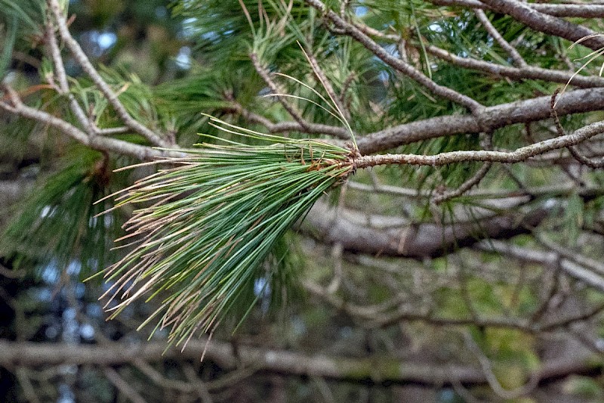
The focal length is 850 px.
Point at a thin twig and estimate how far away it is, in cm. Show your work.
Location: (500, 38)
Endpoints: (475, 9), (525, 66)
Size in pixels = sqrt((525 - 475)^2 + (66 - 9)^2) = 76 px
True size: about 4.5 cm
Distance = focal length * true size / size in pixels = 850 * 4.5 / 76 = 50.3 cm
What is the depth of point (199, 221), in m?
0.395
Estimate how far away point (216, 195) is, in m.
0.398
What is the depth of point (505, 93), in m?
0.532
